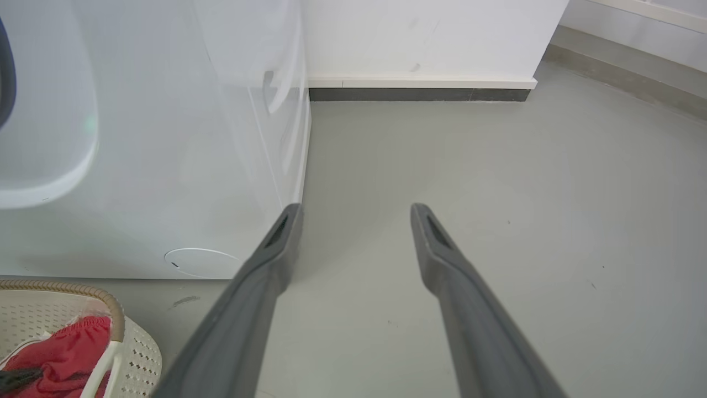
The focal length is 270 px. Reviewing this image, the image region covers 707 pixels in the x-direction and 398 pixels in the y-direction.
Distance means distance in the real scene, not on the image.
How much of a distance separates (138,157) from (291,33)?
0.40m

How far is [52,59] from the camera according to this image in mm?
188

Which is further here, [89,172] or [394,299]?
[394,299]

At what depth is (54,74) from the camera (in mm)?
197

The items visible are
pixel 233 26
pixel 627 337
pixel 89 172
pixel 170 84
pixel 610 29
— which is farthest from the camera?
pixel 610 29

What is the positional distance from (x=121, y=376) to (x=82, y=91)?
0.29 m

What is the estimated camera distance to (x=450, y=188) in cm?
63.9

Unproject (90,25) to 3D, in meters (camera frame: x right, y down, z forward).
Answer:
(-0.158, -0.103, 0.155)

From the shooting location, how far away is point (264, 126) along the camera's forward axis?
307 mm

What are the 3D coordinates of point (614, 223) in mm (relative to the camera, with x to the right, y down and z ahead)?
(573, 61, 573)

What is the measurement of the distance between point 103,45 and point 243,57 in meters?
0.10

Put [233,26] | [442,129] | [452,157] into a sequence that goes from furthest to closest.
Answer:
[442,129]
[452,157]
[233,26]

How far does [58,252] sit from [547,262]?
81.3cm

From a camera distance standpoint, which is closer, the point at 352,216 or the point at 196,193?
the point at 196,193

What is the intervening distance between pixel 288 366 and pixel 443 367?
234mm

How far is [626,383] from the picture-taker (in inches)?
15.14

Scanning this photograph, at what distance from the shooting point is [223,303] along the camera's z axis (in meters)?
0.07

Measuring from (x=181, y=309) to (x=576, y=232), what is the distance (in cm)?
77.8

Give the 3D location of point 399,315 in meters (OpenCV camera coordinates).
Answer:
(0.079, 0.202, 0.456)

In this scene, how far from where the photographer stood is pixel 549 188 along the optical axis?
639 mm

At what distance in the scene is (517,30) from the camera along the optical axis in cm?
71.8

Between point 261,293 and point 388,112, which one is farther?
point 388,112

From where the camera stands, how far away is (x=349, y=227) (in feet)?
1.86
